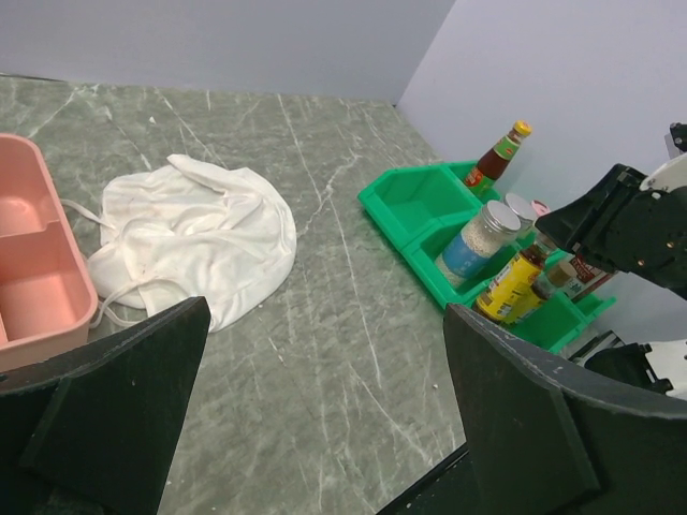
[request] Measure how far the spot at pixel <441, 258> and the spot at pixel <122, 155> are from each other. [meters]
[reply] approx 0.480 m
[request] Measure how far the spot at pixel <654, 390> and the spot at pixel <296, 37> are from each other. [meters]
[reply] approx 0.769 m
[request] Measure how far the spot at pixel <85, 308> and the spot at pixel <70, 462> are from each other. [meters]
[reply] approx 0.334 m
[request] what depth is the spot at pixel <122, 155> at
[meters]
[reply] Around 0.570 m.
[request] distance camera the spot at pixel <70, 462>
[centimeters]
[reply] It's roughly 7.5 cm from the lens.
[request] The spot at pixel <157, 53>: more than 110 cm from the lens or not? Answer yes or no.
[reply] no
